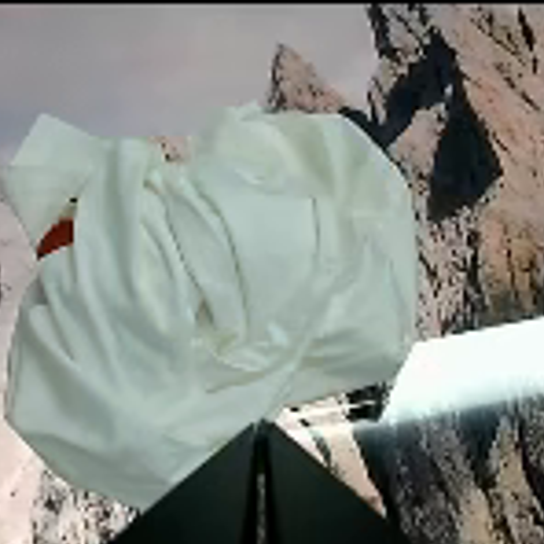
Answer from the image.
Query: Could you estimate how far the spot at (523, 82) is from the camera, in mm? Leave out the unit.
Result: 781
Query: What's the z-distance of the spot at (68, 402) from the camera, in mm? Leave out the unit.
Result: 599
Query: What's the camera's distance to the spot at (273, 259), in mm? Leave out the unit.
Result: 618
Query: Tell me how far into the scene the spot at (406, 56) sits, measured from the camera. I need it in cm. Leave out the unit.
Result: 79.4
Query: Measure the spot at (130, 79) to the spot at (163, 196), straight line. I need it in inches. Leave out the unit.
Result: 7.1
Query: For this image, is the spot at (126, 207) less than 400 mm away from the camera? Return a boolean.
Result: false
